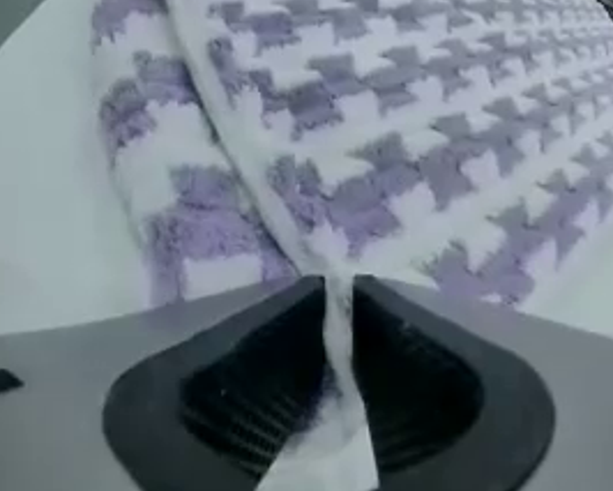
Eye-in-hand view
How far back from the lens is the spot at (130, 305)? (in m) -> It's roughly 0.130 metres from the lens.
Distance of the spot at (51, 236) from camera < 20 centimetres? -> yep
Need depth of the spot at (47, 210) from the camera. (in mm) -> 129 millimetres.
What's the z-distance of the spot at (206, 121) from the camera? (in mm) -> Its depth is about 139 millimetres.
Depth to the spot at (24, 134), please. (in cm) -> Somewhere near 13.2 centimetres.
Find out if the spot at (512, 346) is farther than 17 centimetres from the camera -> nope
